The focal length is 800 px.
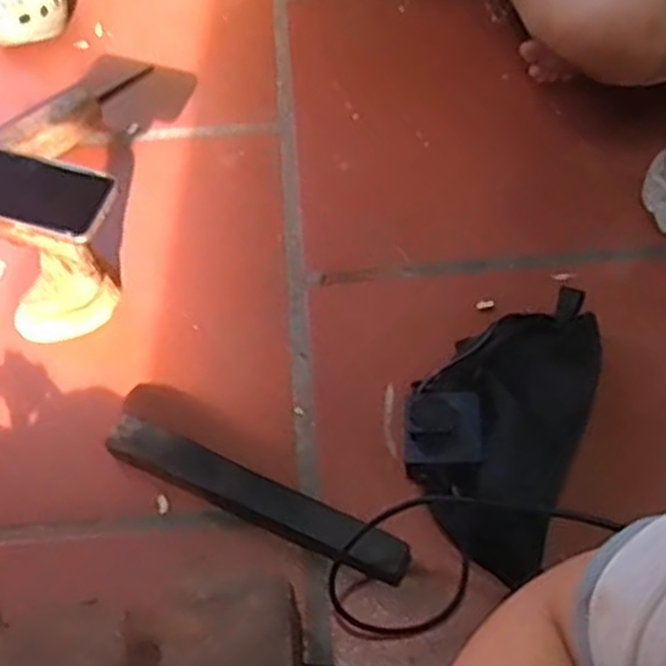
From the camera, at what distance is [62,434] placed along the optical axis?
0.803m

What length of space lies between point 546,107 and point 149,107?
0.506 m

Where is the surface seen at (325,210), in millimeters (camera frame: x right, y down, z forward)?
(-9, -144, 940)

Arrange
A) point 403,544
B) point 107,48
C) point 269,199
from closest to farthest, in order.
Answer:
point 403,544 < point 269,199 < point 107,48

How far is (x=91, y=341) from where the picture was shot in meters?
0.854

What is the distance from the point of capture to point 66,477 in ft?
2.579

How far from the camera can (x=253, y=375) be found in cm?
83.0

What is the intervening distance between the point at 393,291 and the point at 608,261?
9.47 inches

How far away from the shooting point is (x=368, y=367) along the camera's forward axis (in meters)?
0.828

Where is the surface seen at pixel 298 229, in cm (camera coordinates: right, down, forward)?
(-3.9, -11.9, 92.4)

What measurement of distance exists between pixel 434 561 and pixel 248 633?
196 mm

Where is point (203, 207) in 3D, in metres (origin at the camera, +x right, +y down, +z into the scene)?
(-0.151, -0.146, 0.934)

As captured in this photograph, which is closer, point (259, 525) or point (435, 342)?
point (259, 525)

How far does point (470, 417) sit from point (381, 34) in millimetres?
584

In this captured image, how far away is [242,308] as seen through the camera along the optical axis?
86.9cm

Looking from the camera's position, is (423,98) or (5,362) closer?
(5,362)

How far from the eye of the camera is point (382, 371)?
2.709 feet

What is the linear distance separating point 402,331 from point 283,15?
1.772 ft

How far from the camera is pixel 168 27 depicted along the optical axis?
1.109 metres

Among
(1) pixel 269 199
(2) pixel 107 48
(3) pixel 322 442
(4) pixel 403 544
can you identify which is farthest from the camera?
(2) pixel 107 48

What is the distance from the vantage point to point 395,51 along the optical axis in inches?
41.22

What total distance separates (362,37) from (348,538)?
0.683 meters

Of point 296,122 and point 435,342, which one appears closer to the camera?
point 435,342
